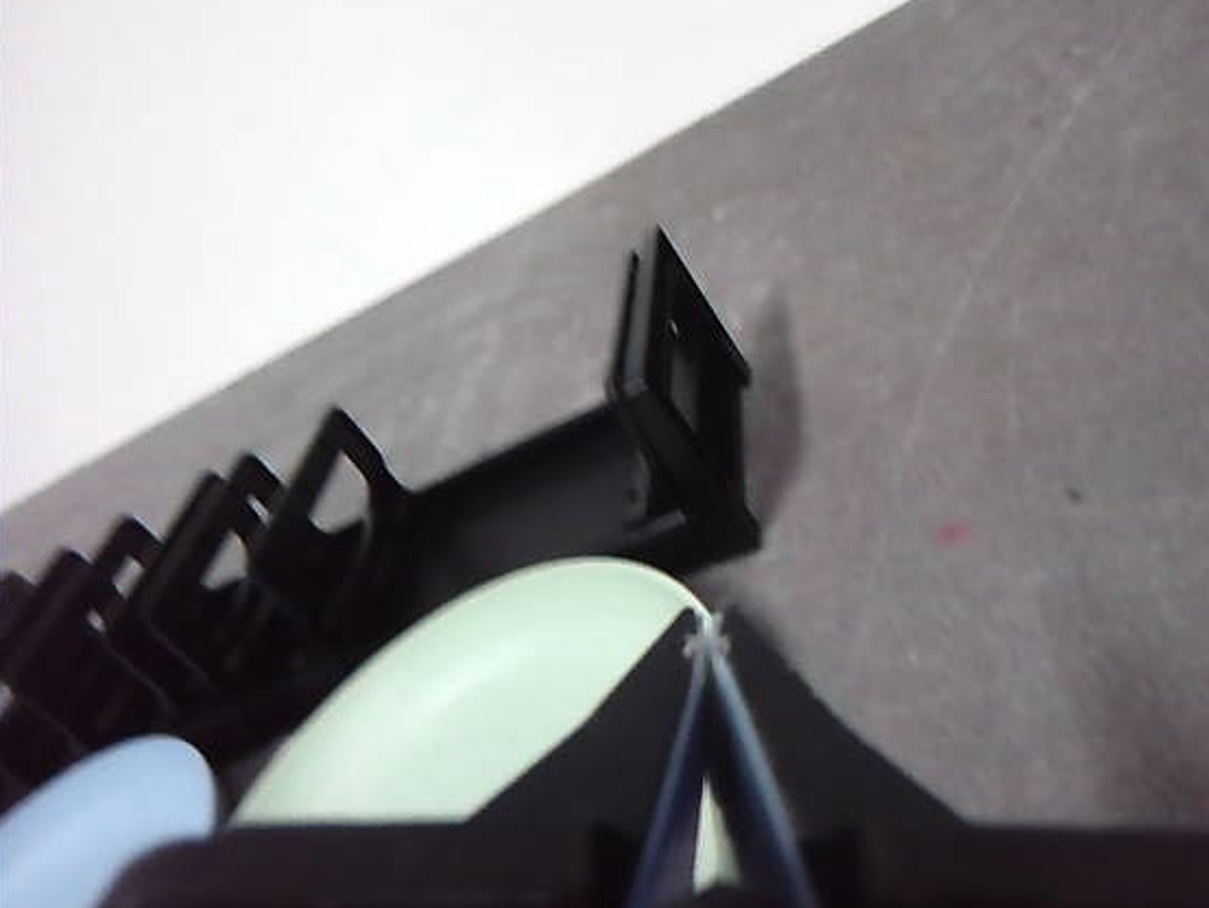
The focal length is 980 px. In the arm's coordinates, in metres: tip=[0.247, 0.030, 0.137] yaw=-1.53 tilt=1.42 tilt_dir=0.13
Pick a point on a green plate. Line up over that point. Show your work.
Green plate: pixel (463, 710)
Spot straight below the gripper: below the picture
Error right in the picture ≈ -0.148 m
Error up in the picture ≈ 0.137 m
Picture right, in the arm's axes = (cos(yaw), sin(yaw)) = (cos(-1.53), sin(-1.53)) = (0.041, -0.999)
Picture up, in the arm's axes = (-sin(yaw), cos(yaw)) = (0.999, 0.041)
Move = error right × picture right + error up × picture up = -0.148 × (0.041, -0.999) + 0.137 × (0.999, 0.041) = (0.131, 0.153) m
Goal = tip + move = (0.247, 0.030) + (0.131, 0.153) = (0.378, 0.183) m
Distance to move = √(0.131² + 0.153²) = 0.201 m
Already lined up (within 0.02 m)? 0.201 ≥ 0.02, so no
